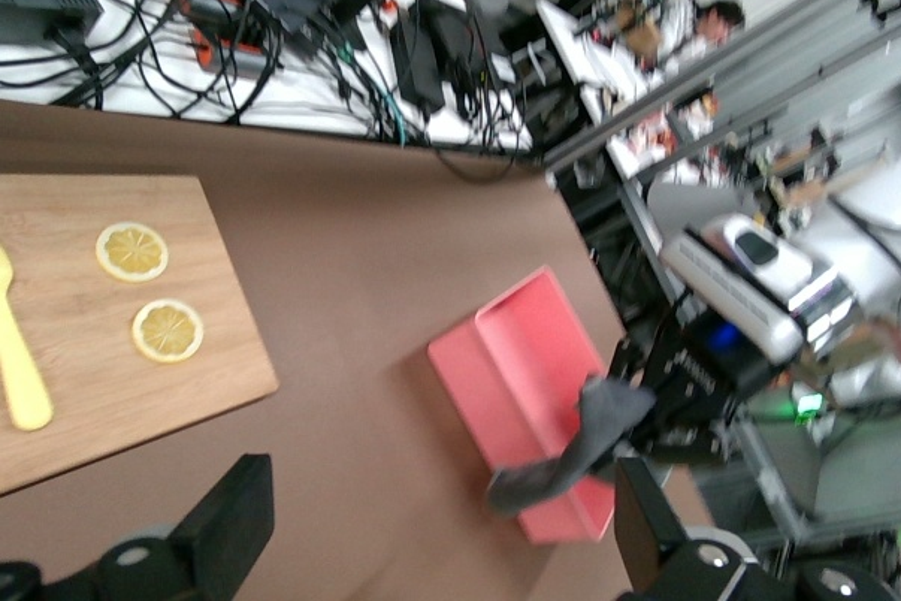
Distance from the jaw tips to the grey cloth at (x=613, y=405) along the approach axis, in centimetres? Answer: 24.1
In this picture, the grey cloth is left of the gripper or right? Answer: right
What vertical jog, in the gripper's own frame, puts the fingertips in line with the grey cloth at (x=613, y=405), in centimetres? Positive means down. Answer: 7.1
